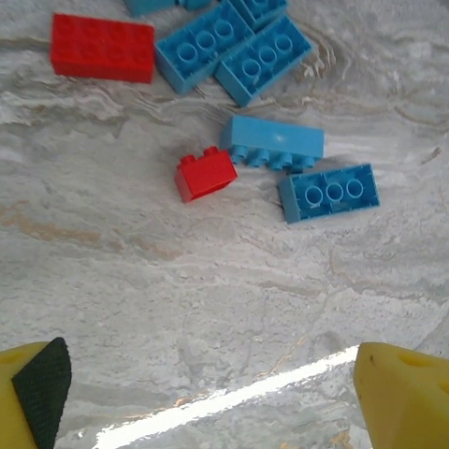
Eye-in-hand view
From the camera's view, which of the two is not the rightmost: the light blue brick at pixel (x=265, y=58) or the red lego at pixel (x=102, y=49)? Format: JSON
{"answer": "the red lego"}
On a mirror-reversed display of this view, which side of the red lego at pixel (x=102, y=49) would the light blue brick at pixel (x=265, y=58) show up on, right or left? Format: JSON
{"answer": "left"}
